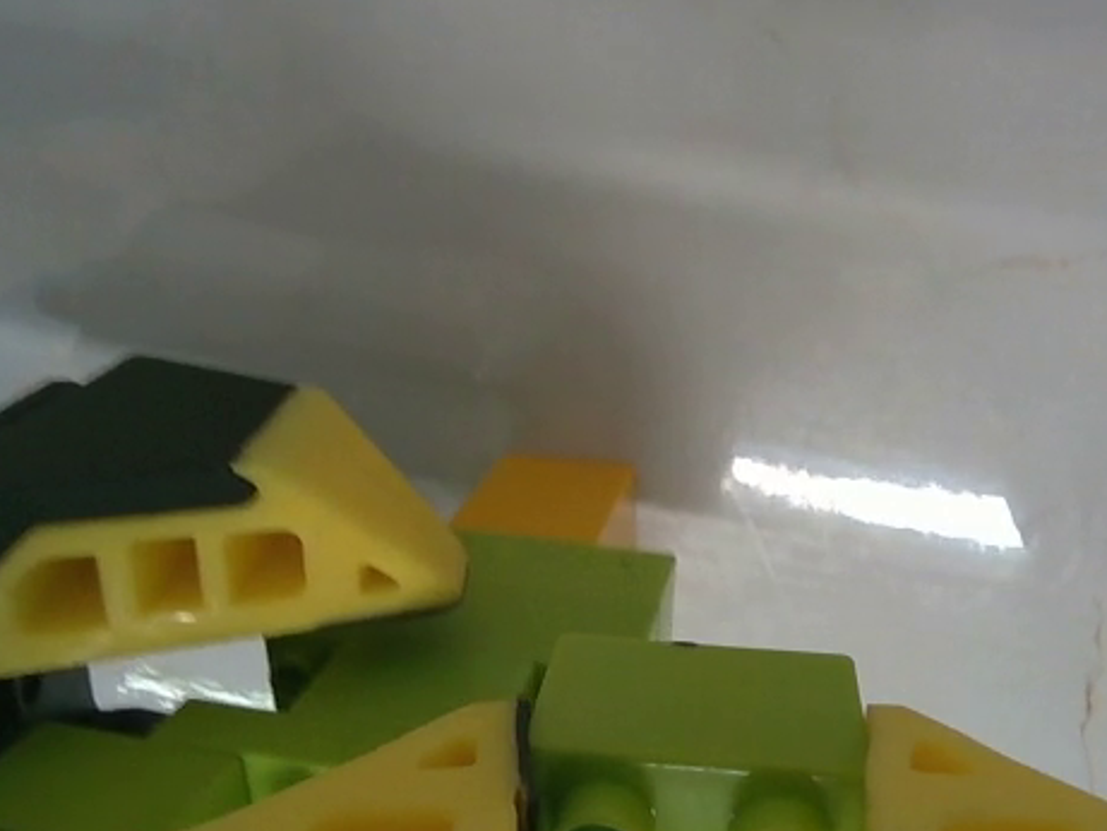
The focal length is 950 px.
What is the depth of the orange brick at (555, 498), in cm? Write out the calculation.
Physical span: about 3.4 cm
Opposite edges: (476, 492), (631, 504)
Span in pixels = sqrt((631 - 476)^2 + (504 - 492)^2) = 155 px
Distance = focal length * physical span / span in pixels = 950 * 3.4 / 155 = 20.8 cm
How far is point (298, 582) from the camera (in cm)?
13.5
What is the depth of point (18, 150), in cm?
21.1
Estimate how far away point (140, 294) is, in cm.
22.1
